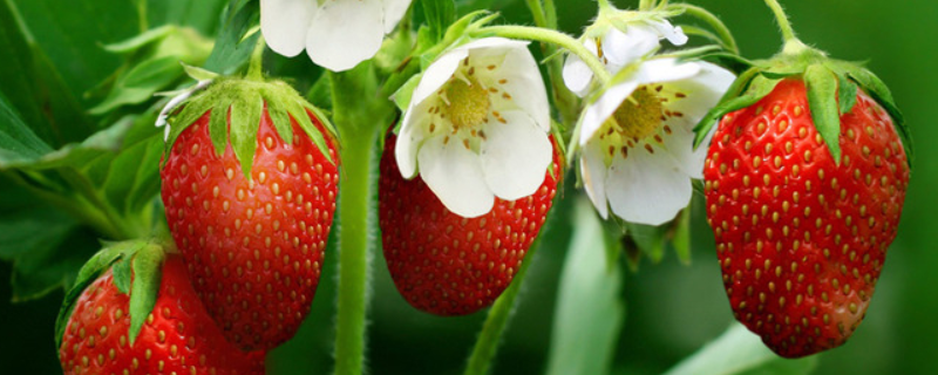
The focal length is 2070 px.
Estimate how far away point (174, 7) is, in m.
0.428
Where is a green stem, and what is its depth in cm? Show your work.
Position in the image: (552, 40)
Endpoints: (483, 27), (610, 76)
Size in pixels = sqrt((610 - 483)^2 + (76 - 27)^2) = 136 px
Actual size: about 2.0 cm
Distance = focal length * actual size / size in pixels = 2070 * 2.0 / 136 = 30.4 cm
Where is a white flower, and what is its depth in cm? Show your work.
Position in the image: (478, 127)
Endpoints: (455, 211), (502, 40)
Size in pixels = sqrt((502 - 455)^2 + (211 - 40)^2) = 177 px
Actual size: about 2.7 cm
Distance = focal length * actual size / size in pixels = 2070 * 2.7 / 177 = 31.6 cm
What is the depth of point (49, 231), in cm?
39.9
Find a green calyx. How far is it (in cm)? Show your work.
Position in the image: (246, 115)
Endpoints: (172, 113), (327, 120)
Size in pixels = sqrt((327 - 172)^2 + (120 - 113)^2) = 155 px
Actual size: about 2.3 cm
Distance = focal length * actual size / size in pixels = 2070 * 2.3 / 155 = 30.7 cm
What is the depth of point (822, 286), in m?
0.312
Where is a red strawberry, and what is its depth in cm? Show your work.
Position in the image: (802, 216)
Endpoints: (797, 356), (804, 84)
Size in pixels = sqrt((804 - 797)^2 + (356 - 84)^2) = 272 px
Actual size: about 4.1 cm
Distance = focal length * actual size / size in pixels = 2070 * 4.1 / 272 = 31.2 cm
